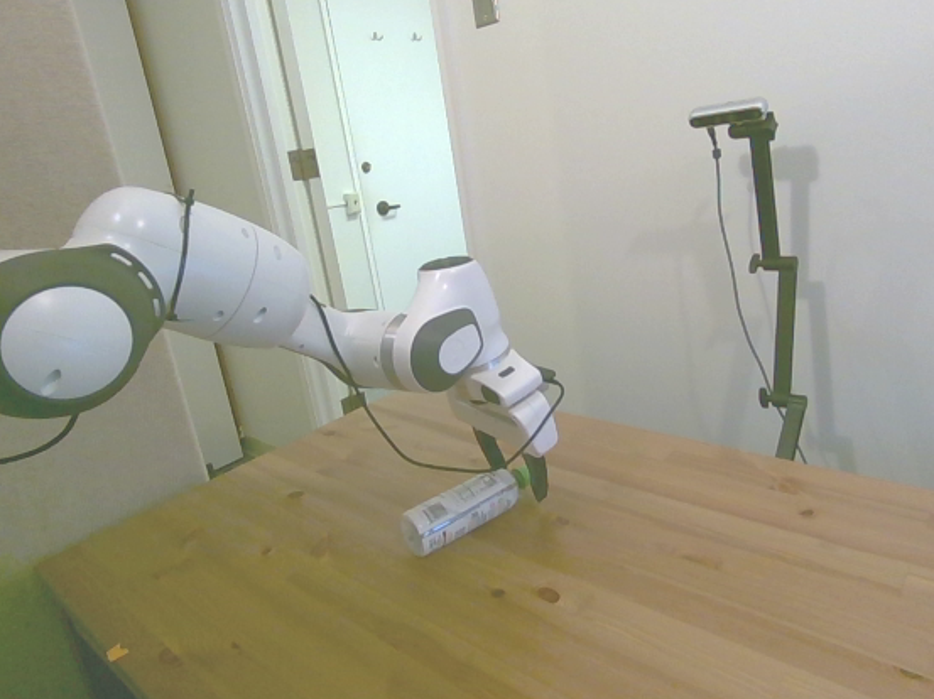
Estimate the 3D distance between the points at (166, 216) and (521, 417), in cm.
44.7
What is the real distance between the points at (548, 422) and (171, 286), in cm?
46.2
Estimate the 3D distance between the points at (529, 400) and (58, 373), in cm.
51.2
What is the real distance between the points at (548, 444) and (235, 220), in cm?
44.9
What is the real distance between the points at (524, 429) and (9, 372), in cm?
53.0
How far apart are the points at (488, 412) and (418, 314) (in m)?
0.197
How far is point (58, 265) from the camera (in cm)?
40.4
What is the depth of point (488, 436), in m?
0.939
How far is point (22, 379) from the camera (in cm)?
38.4
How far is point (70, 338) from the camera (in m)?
0.394
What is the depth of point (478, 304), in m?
0.797
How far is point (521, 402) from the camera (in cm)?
80.8
